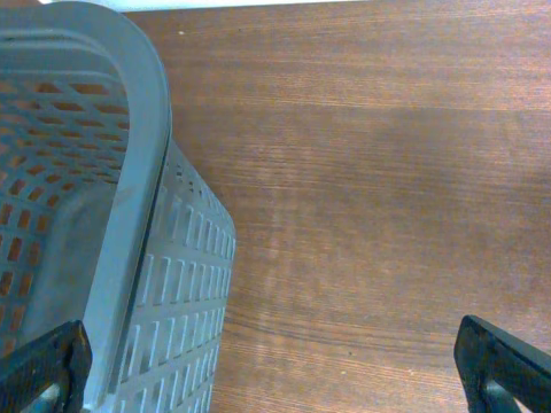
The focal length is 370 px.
How far is the fingertip position from the grey perforated plastic basket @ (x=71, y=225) in cm?
Close to 43.5 cm.
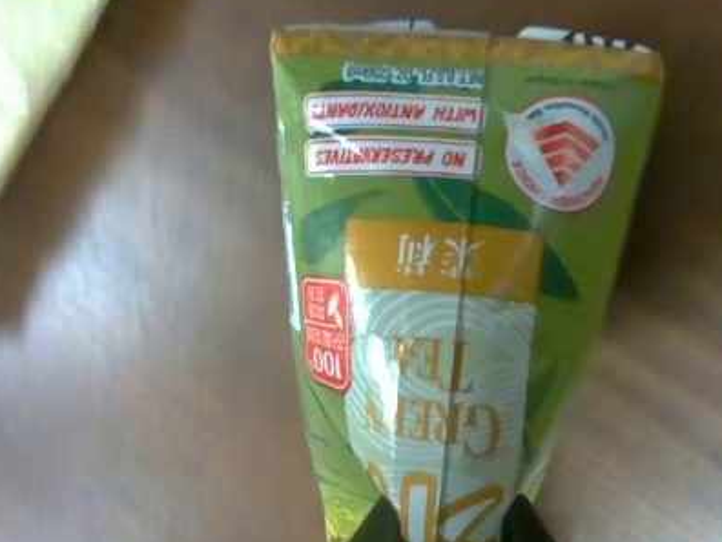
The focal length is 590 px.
How far is the fingertip position from the green packet in cm?
Close to 6.0 cm.
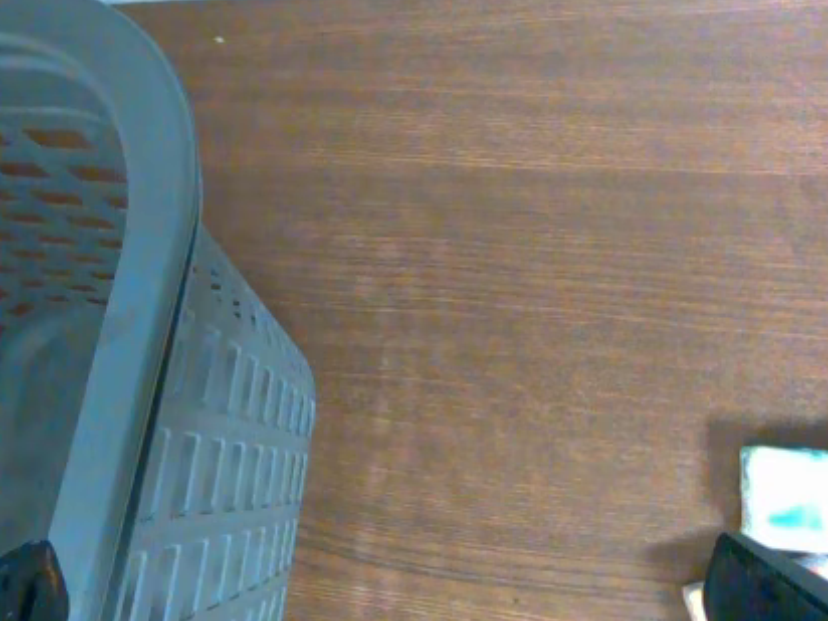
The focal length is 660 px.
How far is the fingertip position from the grey basket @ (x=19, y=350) in cm?
Close to 42.9 cm.
